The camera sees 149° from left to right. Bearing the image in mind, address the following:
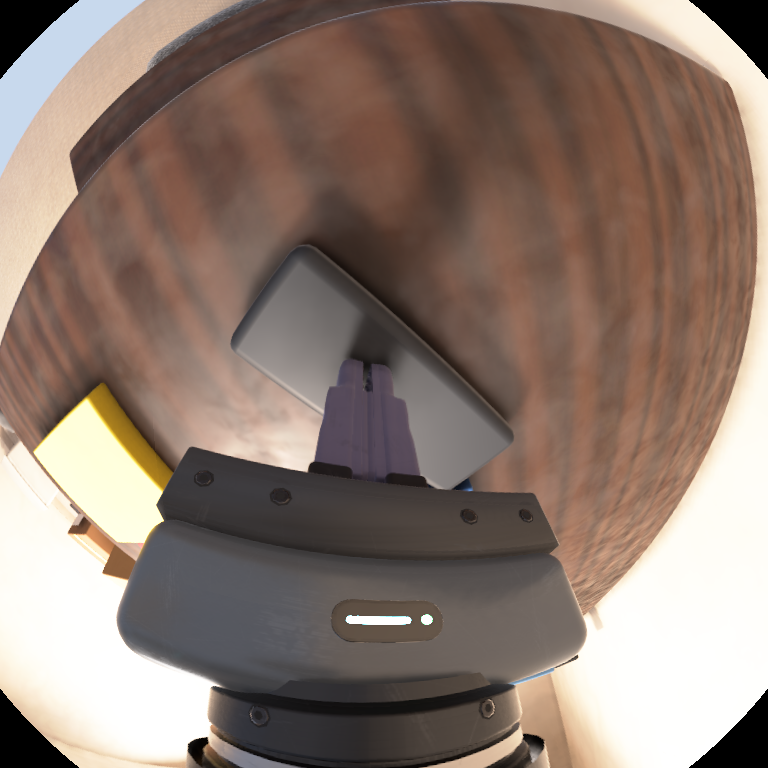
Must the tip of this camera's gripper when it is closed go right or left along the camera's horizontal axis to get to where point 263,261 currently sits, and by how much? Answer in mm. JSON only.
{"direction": "left", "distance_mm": 52}

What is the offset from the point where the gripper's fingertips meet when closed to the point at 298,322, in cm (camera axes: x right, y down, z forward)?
(-2.9, -3.0, -1.9)

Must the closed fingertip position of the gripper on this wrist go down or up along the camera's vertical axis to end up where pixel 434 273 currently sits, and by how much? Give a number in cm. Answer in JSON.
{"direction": "up", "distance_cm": 5.9}

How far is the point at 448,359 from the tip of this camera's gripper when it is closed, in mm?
56

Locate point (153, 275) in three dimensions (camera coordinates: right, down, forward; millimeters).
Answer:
(-139, -66, 132)

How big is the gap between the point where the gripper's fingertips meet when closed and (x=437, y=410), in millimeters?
45

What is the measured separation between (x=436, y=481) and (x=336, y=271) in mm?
149

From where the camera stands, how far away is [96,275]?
0.12 m

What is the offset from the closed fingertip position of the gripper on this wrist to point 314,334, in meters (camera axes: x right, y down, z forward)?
(-0.022, -0.025, -0.016)

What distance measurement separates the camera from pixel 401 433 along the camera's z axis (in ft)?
0.33

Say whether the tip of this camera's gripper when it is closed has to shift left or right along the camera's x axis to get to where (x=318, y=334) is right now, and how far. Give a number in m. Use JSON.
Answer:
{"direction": "left", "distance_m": 0.020}

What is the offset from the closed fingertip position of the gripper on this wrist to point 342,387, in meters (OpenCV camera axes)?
(-0.005, 0.001, -0.035)

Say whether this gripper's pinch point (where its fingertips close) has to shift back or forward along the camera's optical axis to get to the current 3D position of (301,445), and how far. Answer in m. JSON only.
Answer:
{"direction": "forward", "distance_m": 0.047}

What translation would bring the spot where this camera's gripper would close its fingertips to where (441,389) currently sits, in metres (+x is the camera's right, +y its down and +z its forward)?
(0.043, 0.002, 0.004)

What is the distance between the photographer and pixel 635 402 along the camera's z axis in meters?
0.20

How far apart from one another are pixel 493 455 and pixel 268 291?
0.551ft

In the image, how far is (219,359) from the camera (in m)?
0.16

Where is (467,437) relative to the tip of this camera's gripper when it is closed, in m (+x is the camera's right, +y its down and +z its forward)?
(0.063, 0.032, 0.023)

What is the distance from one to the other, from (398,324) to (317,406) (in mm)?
62

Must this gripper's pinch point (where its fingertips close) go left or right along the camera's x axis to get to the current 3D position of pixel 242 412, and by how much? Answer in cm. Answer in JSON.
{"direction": "left", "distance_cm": 8.4}
